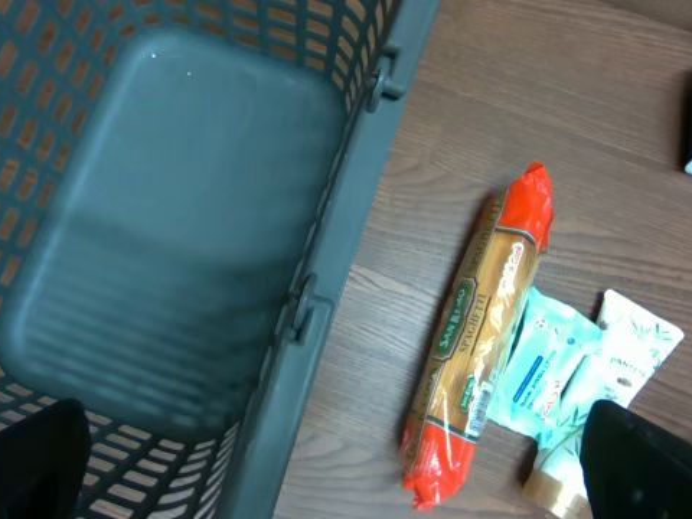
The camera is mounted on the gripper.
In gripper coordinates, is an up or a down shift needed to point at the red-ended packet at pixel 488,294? down
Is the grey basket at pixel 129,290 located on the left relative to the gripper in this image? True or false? true
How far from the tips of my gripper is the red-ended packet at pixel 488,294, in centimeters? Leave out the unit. 34.4
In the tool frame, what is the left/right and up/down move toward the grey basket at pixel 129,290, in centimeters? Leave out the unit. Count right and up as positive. (-18.0, -13.8)
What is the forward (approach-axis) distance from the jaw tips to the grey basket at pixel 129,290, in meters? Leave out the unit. 0.296
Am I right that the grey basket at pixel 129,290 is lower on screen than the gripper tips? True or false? false
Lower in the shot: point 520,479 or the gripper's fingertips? point 520,479
